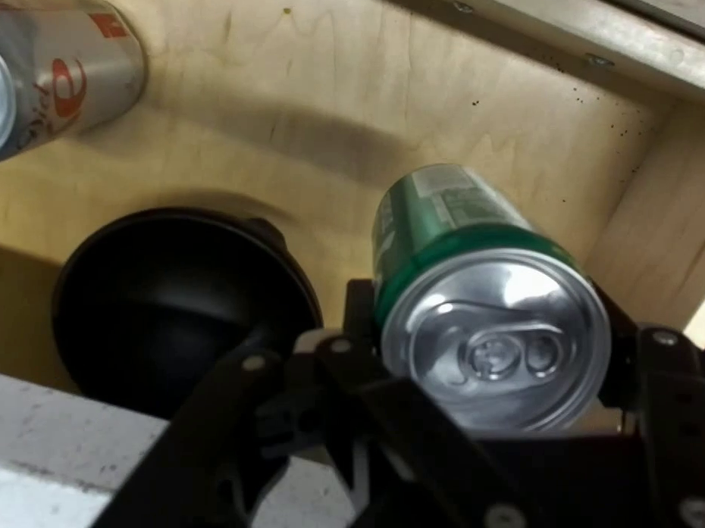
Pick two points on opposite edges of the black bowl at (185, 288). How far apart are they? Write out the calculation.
Actual size ≈ 11.4 cm
Opposite edges: (63, 361), (283, 245)
Size in the image = √((283 − 63)² + (361 − 245)²) = 249 px
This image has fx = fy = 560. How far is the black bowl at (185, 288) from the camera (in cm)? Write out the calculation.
Depth = focal length × actual size ÷ size in the image = 560 × 11.4 ÷ 249 = 25.6 cm
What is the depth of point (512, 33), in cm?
25.4
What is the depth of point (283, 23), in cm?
25.4
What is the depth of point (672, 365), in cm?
11.5
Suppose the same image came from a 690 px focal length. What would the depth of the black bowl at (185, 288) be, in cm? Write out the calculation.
Depth = focal length × actual size ÷ size in the image = 690 × 11.4 ÷ 249 = 31.6 cm
